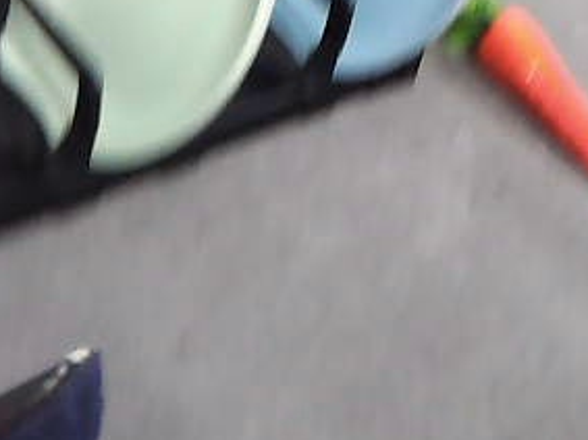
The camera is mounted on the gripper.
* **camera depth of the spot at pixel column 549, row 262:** 523mm
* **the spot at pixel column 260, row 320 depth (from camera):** 473mm
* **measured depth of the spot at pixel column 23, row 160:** 499mm
